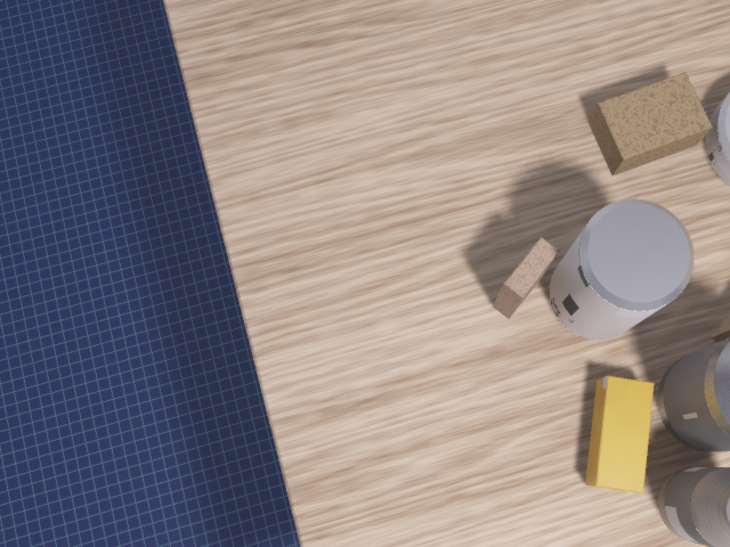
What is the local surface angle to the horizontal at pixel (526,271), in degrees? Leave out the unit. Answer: 0
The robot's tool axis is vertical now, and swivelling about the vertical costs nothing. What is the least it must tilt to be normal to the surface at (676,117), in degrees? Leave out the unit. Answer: 0
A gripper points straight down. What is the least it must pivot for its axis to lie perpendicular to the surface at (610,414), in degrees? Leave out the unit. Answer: 1
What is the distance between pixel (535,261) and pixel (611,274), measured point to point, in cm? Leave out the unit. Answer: 5.8
